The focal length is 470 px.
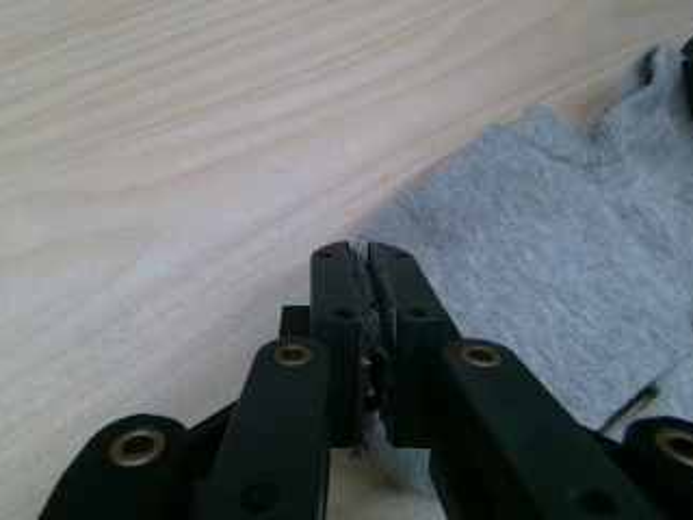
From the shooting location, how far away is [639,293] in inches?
4.57

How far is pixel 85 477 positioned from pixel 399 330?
47 mm

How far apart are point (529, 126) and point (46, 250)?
144 millimetres

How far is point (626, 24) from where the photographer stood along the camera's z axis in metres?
0.196

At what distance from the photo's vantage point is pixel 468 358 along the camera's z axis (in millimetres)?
70

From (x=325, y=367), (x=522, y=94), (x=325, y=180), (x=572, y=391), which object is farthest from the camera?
(x=522, y=94)

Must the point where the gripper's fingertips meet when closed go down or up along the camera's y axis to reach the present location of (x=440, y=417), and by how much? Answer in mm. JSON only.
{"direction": "down", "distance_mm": 16}

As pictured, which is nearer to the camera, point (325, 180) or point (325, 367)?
point (325, 367)

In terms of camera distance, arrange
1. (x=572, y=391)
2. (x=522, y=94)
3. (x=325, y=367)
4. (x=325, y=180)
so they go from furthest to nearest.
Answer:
(x=522, y=94)
(x=325, y=180)
(x=572, y=391)
(x=325, y=367)

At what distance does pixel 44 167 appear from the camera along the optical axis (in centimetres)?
12.7

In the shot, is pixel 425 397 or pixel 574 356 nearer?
pixel 425 397

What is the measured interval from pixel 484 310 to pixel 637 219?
0.191 feet

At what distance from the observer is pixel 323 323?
7.7 centimetres

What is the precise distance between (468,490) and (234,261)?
0.081 m

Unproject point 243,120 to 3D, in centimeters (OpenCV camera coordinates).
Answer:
(-3.2, -4.4, 14.5)

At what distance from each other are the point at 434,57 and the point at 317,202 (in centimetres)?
7.7

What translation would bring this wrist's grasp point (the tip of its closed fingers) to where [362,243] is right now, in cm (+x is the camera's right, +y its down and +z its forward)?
(0.1, -1.2, 0.3)

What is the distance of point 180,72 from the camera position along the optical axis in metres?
0.150

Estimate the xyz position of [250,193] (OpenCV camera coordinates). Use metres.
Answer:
(-0.028, -0.019, 0.134)

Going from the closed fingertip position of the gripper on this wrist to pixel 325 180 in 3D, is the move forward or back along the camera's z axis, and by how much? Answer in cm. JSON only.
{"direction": "forward", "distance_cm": 2.6}

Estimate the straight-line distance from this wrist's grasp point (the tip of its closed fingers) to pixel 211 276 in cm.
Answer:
3.9

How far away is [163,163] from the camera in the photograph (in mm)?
134

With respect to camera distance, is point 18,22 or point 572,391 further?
point 18,22

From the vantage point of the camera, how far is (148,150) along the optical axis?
13.5cm

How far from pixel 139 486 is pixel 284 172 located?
0.333 feet

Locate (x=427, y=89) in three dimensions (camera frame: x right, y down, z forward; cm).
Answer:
(2.8, -5.8, 16.3)

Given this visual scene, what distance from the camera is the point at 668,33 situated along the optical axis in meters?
0.197
